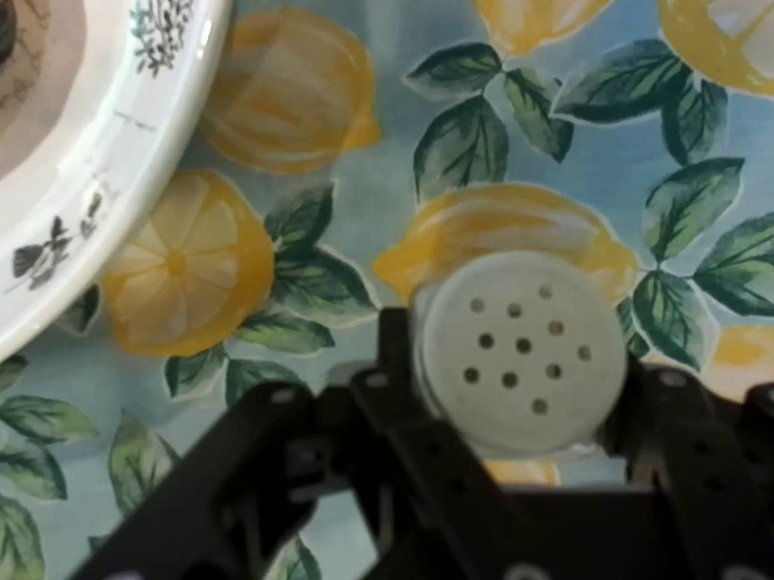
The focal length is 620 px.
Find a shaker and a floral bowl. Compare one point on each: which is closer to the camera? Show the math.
Shaker: at (523, 362), depth ≈ 13.6 cm
Floral bowl: at (130, 171), depth ≈ 18.5 cm
Compare the depths: 13.6 < 18.5
Closer: shaker
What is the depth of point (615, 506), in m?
0.09
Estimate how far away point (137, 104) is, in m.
0.23
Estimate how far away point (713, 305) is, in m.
0.21
